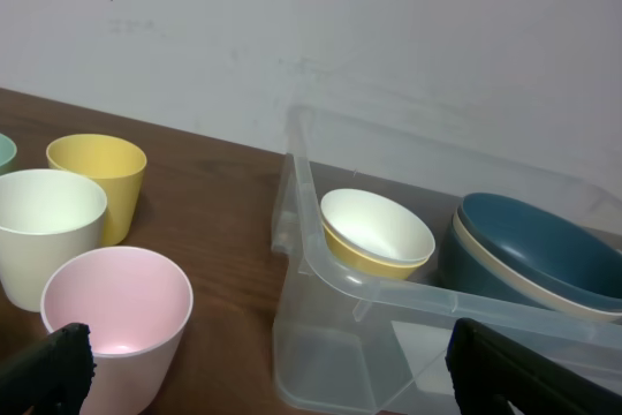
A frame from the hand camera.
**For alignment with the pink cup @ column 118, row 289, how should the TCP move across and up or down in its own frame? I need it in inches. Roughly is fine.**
left by 4 inches, then down by 3 inches

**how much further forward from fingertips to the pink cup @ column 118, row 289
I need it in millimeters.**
119 millimeters

